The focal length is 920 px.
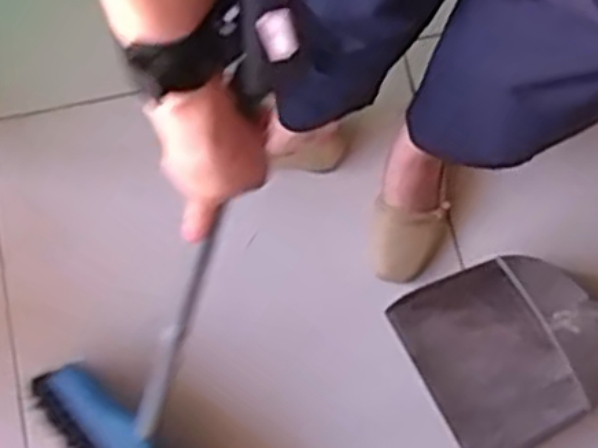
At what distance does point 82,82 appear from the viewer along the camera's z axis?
52.68 inches

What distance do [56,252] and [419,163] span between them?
20.23 inches

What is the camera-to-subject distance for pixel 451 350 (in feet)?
4.108

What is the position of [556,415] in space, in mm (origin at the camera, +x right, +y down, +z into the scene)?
(319, 239, 1207)

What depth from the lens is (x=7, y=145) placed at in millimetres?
1300

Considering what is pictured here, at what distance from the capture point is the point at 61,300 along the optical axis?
1.246 m

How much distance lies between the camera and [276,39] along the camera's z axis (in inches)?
17.31

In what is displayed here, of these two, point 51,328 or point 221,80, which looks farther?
point 51,328

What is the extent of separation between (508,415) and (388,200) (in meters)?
0.313

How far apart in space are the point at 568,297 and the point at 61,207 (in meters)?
0.690

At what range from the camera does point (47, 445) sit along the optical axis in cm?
118.6

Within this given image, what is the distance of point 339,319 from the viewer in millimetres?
1343

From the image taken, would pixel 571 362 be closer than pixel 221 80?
No

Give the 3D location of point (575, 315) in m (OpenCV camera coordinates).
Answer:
(0.338, 0.112, 1.183)

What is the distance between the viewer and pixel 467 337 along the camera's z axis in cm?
125.6

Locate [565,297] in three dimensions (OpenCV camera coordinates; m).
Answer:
(0.331, 0.091, 1.196)

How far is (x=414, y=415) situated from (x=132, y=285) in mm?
422

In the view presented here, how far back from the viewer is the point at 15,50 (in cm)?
132.7

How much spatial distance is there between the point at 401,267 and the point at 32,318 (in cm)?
50.4

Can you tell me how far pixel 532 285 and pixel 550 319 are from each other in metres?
0.047
